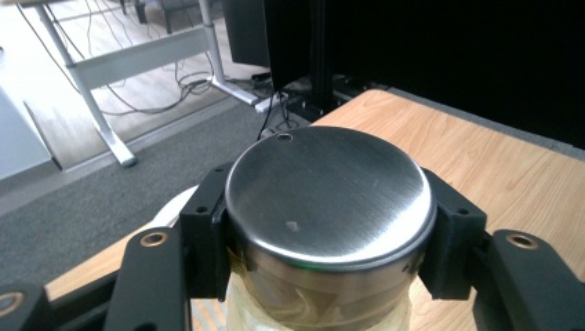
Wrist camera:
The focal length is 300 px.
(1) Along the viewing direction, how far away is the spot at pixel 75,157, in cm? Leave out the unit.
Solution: 147.7
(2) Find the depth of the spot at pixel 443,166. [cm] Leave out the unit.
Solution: 39.4
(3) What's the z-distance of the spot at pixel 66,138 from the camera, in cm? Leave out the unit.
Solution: 161.3
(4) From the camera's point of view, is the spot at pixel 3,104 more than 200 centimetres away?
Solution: No.
